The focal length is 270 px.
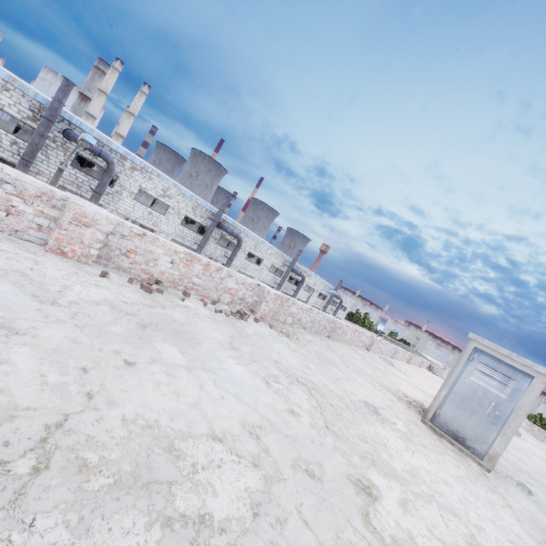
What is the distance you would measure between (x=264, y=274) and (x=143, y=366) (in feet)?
107

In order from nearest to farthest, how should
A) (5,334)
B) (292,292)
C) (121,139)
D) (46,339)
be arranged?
(5,334) < (46,339) < (292,292) < (121,139)

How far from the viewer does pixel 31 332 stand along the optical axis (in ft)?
7.09

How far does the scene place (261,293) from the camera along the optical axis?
23.5ft

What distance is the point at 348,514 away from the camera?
2180 millimetres

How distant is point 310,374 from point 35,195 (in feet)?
16.5

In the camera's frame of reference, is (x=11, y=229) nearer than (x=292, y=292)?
Yes

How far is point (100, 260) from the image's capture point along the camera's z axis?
4.41 metres

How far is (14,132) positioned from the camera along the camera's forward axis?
28.3m

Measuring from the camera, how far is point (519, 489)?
545 cm

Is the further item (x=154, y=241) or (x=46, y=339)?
(x=154, y=241)

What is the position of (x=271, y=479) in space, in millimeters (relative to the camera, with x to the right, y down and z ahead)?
(-10, 1578, 2082)

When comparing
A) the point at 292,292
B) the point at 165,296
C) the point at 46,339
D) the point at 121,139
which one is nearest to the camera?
the point at 46,339

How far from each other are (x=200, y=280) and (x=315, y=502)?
14.5ft

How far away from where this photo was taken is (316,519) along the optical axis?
1966 millimetres

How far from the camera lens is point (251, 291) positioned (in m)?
6.91

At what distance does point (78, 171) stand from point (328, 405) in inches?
900

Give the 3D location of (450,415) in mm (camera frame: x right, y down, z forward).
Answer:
(3870, 3124, 5969)

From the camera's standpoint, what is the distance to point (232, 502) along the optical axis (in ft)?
5.65

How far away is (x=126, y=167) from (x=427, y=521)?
971 inches

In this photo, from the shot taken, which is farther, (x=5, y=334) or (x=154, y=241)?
(x=154, y=241)

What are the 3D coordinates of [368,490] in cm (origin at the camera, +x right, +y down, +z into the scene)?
(92, 210, 264)

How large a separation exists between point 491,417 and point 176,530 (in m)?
6.68
